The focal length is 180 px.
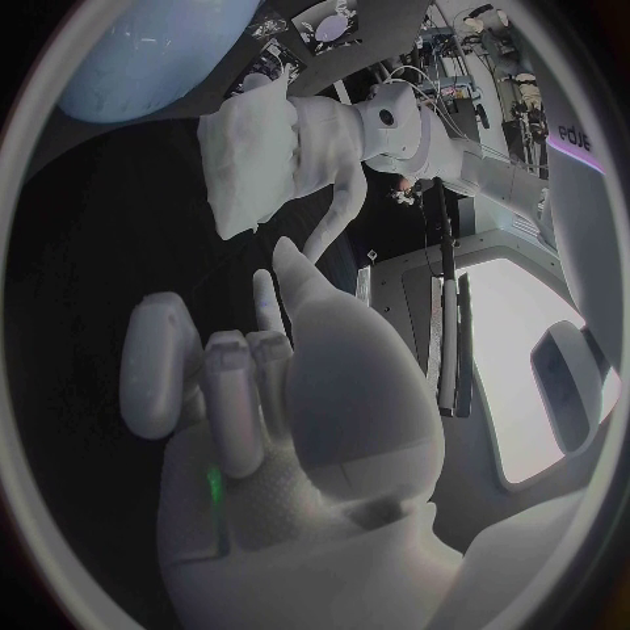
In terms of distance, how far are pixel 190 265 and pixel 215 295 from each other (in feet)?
0.50

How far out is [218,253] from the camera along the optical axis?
70.7cm

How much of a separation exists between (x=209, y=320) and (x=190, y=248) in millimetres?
245

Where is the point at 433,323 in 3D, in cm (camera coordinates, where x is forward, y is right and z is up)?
(49.5, 40.5, -2.4)

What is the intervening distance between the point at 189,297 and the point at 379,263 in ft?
10.47

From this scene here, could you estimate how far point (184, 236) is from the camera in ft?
1.80

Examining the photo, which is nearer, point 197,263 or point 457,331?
point 457,331

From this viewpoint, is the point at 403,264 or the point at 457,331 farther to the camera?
the point at 403,264

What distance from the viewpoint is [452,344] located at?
43.0 cm

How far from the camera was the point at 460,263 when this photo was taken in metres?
1.91

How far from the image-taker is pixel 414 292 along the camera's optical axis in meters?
2.27

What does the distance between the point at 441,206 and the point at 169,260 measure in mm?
1054

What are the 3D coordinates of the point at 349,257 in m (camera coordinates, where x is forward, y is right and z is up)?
(2.571, 0.599, 0.682)

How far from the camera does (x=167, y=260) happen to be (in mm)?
492

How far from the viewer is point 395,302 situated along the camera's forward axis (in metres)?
2.31

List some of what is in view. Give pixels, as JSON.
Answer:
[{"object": "mask", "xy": [251, 163]}]

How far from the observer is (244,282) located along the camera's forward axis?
0.85 metres
